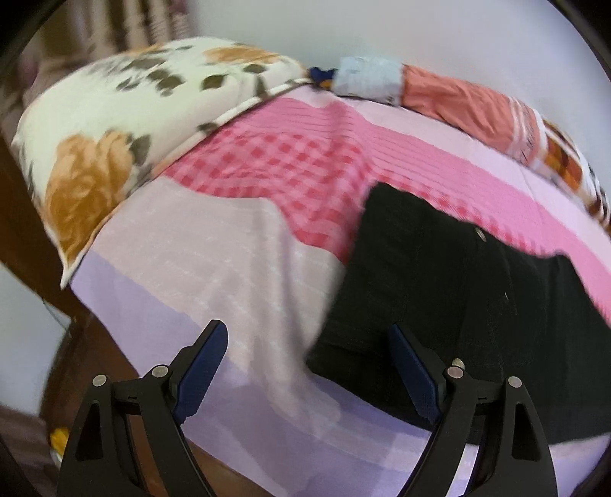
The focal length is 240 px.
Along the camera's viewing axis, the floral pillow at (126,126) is 9 inches out.
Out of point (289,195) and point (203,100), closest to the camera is point (289,195).
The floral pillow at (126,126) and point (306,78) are 16 inches apart.
